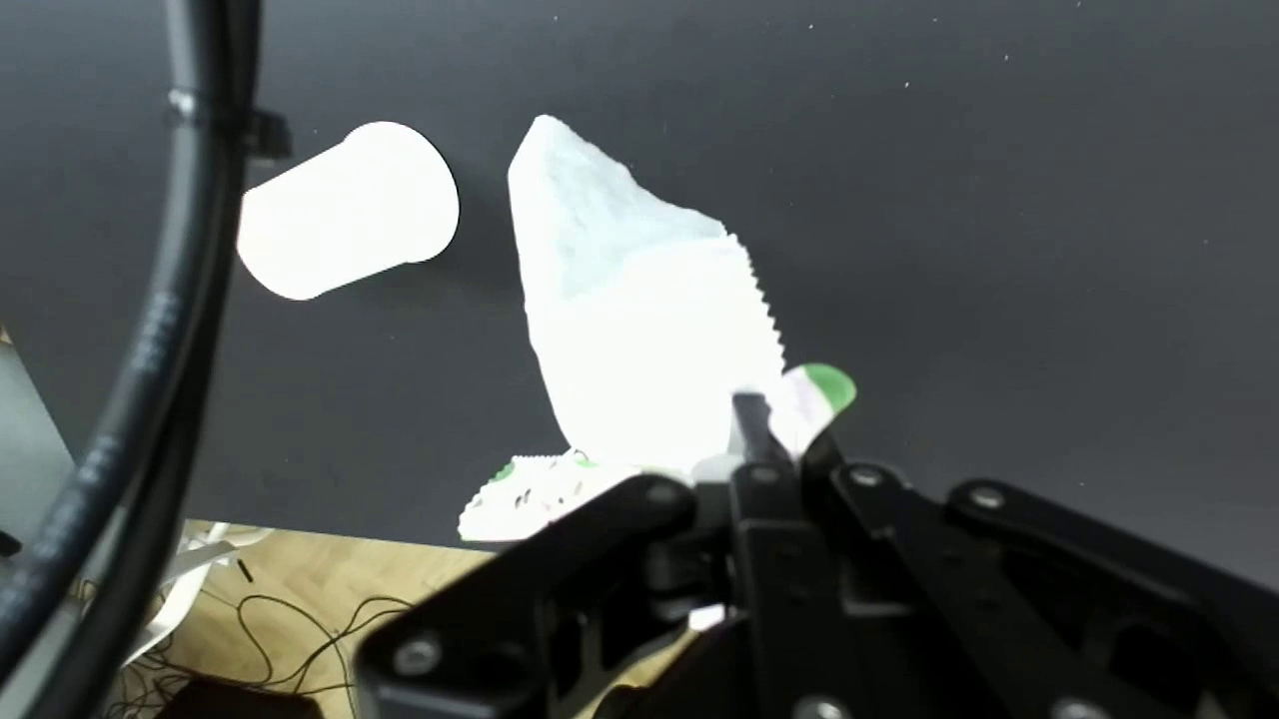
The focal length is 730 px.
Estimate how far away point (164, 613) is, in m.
1.36
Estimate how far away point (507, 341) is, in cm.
50.8
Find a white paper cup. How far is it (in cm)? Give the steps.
Pixel: (353, 216)
Opposite edges: (324, 151), (366, 276)
Size in pixels = √((366 - 324)² + (276 - 151)²) = 132 px
Real size ≈ 7.9 cm
Depth = focal length × real size / size in pixels = 730 × 7.9 / 132 = 43.7 cm
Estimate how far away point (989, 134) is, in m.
0.37
